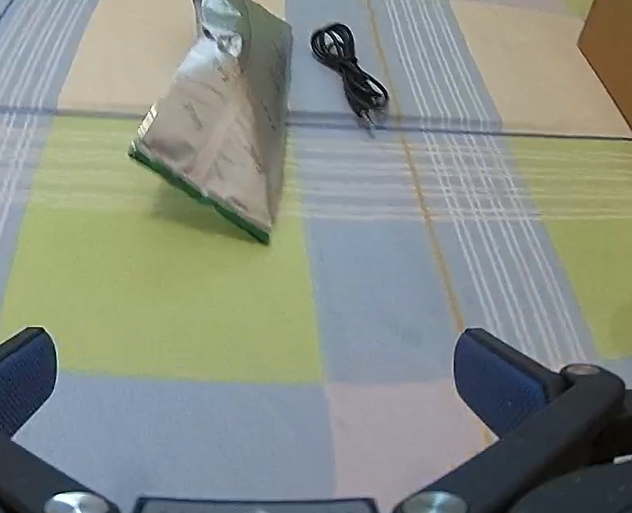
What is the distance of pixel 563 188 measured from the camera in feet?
1.22

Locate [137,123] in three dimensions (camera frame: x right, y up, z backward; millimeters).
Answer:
(-106, 78, -347)

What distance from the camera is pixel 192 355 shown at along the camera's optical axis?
0.26m

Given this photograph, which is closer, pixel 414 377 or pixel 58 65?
pixel 414 377

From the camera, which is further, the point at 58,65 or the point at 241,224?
the point at 58,65

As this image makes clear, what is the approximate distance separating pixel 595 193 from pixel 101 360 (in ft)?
1.03

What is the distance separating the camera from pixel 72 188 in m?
0.31

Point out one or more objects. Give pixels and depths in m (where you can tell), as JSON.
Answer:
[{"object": "silver foil pouch", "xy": [226, 122], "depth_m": 0.303}, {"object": "checked tablecloth", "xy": [153, 303], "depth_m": 0.276}, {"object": "coiled black cable", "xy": [348, 73]}]

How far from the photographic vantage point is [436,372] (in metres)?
0.28

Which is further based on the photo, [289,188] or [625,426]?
[289,188]

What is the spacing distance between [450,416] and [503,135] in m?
0.21

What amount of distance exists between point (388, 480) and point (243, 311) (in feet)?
0.33

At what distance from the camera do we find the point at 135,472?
0.740 ft

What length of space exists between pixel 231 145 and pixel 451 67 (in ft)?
0.69

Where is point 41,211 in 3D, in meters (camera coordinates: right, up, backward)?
(-0.143, 0.021, -0.297)

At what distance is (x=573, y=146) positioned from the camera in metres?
0.40

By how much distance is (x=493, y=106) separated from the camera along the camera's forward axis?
1.352 ft

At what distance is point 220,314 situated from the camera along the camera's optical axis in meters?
0.28
